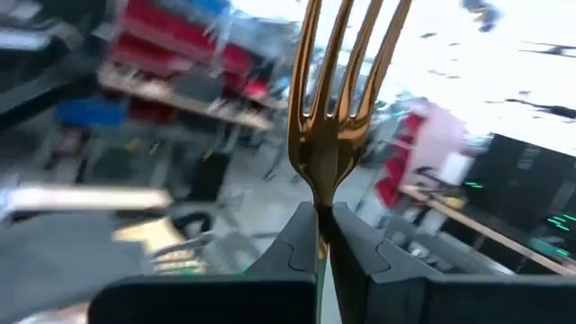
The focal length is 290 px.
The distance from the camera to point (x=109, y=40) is 2.67 m.
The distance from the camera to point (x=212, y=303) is 0.03 m.
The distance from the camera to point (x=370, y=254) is 0.07 m.
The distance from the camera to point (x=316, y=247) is 0.07 m.
